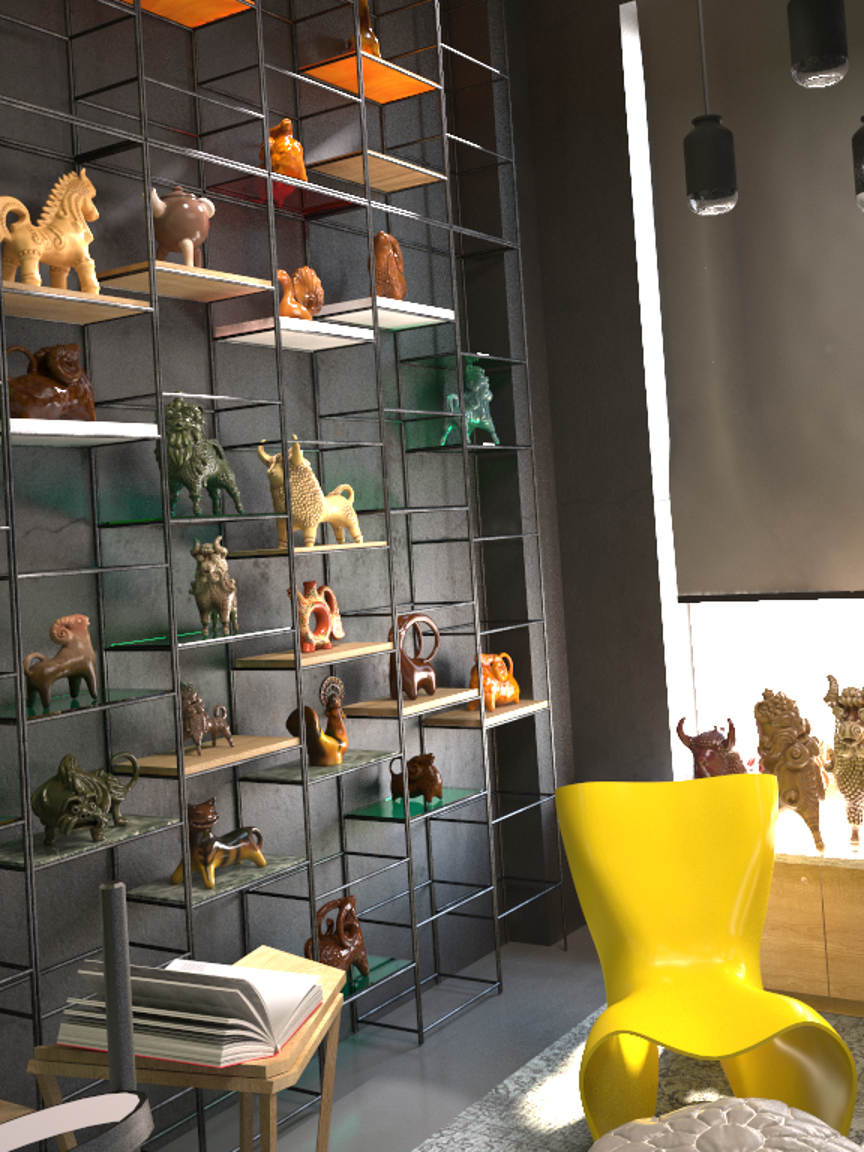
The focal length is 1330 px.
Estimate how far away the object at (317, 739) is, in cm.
415.5
